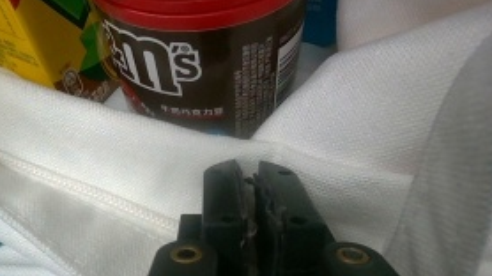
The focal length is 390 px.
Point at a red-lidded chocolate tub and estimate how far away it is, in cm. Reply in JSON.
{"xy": [206, 53], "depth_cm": 10.0}
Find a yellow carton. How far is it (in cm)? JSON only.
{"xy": [0, 20], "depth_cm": 12.5}
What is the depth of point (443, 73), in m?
0.092
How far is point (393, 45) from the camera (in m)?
0.097
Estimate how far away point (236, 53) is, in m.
0.102
